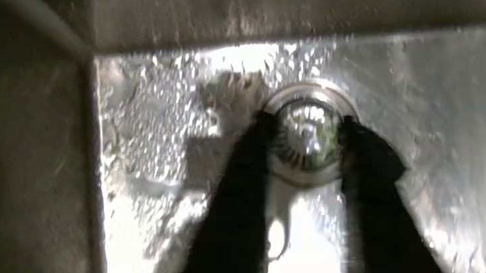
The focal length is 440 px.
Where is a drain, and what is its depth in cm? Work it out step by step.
Location: (308, 105)
Endpoints: (307, 82), (318, 185)
Size in pixels = sqrt((318 - 307)**2 + (185 - 82)**2) = 104 px
True size ~ 11.5 cm
Depth = focal length * true size / size in pixels = 440 * 11.5 / 104 = 48.7 cm
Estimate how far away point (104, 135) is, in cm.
46.5
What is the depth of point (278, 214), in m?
0.473
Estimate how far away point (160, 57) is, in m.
0.471
